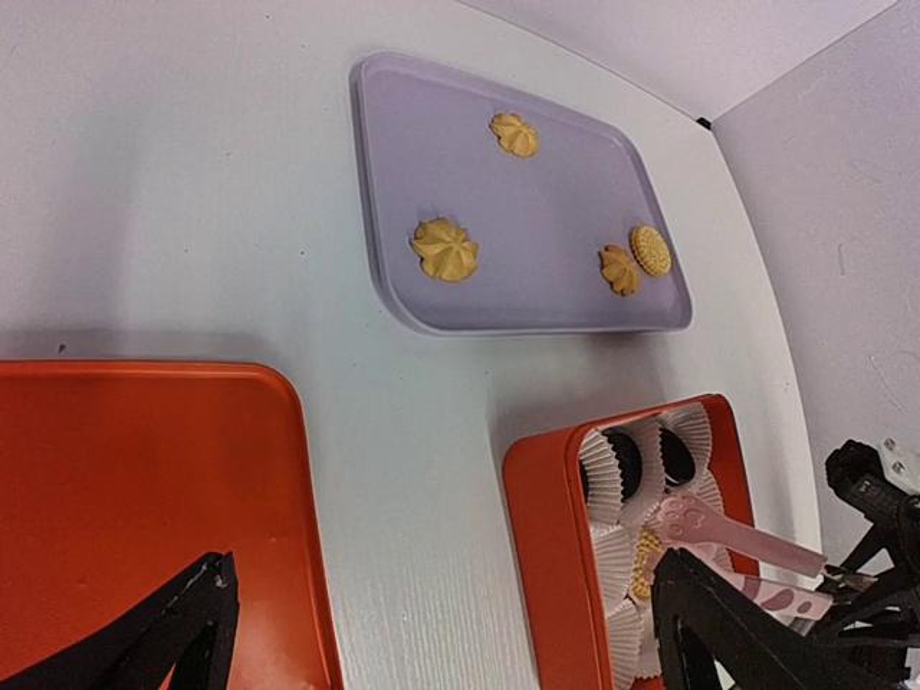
lateral and vertical TCP move to the lilac tray near [541, 214]:
Right: 71 mm, up: 18 mm.
fingertips to the lid near [141, 467]:
158 mm.
approach-axis distance from the fingertips to the lilac tray near [541, 214]:
302 mm.
